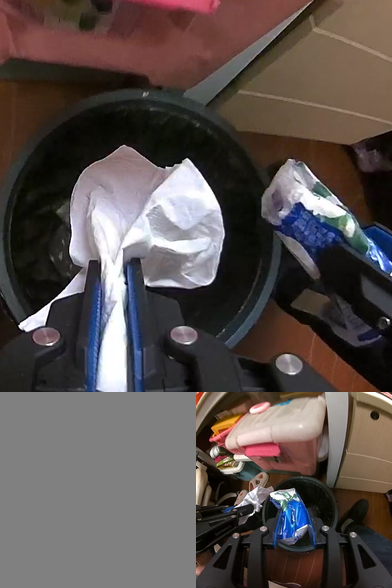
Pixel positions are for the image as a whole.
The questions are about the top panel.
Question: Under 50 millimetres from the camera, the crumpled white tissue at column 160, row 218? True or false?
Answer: False

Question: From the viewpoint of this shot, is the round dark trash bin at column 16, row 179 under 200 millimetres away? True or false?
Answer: False

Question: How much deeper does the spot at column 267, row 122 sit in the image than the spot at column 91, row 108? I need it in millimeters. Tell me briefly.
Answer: The spot at column 267, row 122 sits 315 millimetres further back.

